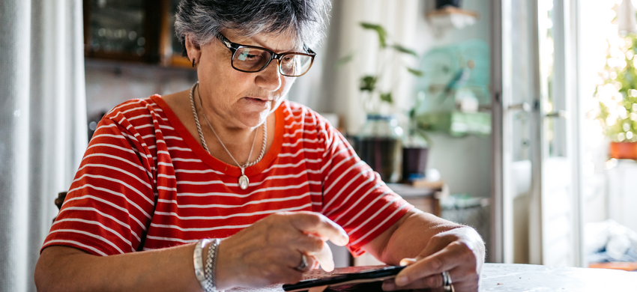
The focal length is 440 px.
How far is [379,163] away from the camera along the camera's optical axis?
91.4 inches

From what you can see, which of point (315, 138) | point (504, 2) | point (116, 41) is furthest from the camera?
point (116, 41)

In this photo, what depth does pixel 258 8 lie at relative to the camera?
87cm

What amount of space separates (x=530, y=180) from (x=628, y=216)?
2.40 meters

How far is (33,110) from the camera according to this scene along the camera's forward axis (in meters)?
1.14

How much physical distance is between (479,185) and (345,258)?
1814 millimetres

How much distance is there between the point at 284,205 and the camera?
1.03 metres

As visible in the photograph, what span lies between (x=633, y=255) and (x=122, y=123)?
340cm

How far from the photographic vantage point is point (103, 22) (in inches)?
111

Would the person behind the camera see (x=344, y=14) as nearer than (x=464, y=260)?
No

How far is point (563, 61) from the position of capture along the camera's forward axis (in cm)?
241

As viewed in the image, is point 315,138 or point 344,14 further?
point 344,14

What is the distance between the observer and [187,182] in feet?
3.07

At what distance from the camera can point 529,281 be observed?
33.6 inches

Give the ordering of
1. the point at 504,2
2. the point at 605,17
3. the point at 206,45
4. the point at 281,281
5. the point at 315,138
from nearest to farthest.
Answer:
the point at 281,281, the point at 206,45, the point at 315,138, the point at 504,2, the point at 605,17

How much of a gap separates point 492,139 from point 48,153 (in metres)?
1.86

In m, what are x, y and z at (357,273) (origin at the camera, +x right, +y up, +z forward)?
(0.05, -0.18, 0.63)

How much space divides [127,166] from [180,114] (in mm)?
213

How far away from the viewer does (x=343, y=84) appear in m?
2.97

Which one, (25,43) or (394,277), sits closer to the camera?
(394,277)

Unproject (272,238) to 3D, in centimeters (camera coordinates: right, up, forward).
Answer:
(-7, -13, 63)

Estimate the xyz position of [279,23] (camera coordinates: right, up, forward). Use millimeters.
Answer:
(-81, 253, 908)

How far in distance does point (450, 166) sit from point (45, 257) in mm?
3110
